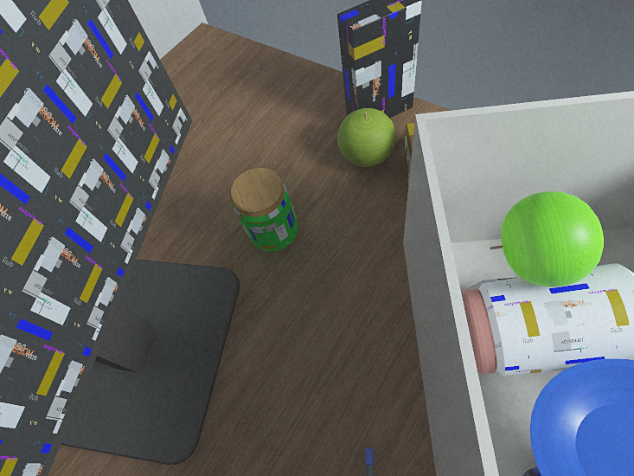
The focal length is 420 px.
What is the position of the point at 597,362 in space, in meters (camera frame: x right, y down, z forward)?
(0.228, 0.101, 0.339)

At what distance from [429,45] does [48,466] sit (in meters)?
1.852

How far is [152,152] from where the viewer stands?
0.460 meters

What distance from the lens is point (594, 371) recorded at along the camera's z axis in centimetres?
33.7

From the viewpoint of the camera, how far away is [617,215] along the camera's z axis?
1.532 ft

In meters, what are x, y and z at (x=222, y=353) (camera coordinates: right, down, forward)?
(-0.108, 0.133, 0.490)

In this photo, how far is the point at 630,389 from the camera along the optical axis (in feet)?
1.066

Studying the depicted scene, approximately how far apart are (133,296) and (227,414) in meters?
0.191

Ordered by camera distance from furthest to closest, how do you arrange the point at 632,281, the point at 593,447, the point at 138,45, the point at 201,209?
1. the point at 201,209
2. the point at 138,45
3. the point at 632,281
4. the point at 593,447

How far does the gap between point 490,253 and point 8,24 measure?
49.6cm

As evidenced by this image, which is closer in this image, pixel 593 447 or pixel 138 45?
pixel 593 447

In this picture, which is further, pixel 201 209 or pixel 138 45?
pixel 201 209

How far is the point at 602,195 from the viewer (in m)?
0.431

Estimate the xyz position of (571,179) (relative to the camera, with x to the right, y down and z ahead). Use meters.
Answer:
(0.249, -0.057, 0.407)

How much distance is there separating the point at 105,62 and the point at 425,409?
45.1 cm

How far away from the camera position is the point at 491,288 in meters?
0.373

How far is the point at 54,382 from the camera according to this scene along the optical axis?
1.162 ft

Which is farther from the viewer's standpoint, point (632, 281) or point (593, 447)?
point (632, 281)

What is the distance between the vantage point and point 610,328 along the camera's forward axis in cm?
32.9

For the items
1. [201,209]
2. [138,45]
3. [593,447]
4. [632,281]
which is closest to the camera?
[593,447]

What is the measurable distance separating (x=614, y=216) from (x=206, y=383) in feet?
1.618

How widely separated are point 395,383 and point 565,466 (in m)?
0.174

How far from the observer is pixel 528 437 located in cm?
40.6
